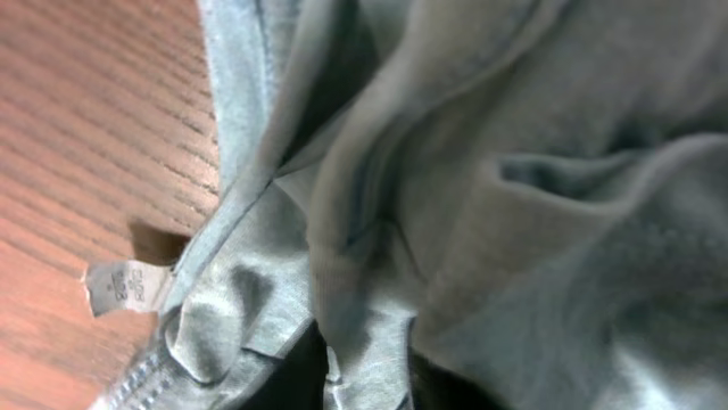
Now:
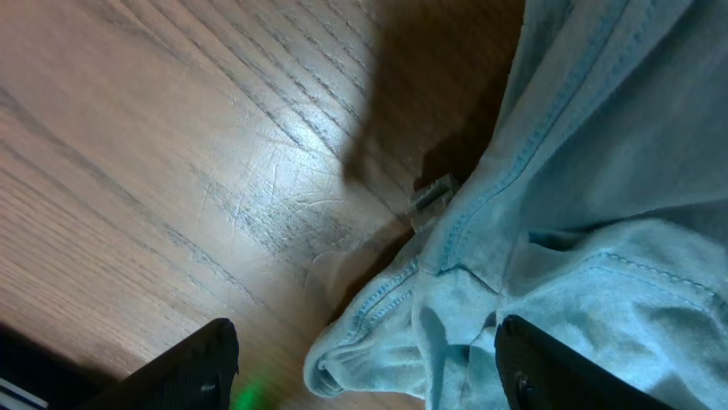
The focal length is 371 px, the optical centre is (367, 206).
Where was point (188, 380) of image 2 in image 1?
on the gripper
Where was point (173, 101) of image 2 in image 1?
out of view
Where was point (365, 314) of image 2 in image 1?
out of view
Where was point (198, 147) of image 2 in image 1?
out of view
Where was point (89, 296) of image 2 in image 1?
out of view
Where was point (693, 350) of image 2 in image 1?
out of view
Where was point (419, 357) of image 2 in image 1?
out of view
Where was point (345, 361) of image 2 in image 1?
out of view
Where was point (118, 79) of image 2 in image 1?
out of view
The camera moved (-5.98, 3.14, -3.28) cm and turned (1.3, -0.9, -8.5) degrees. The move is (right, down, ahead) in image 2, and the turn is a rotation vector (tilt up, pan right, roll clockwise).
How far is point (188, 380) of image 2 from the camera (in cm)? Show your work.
Same point in image 1: it moves with the camera, so can't triangulate
Depth by eye ≈ 7.2 cm
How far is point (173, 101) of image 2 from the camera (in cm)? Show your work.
Same point in image 1: out of view, so can't triangulate
Depth by eye ≈ 13.6 cm
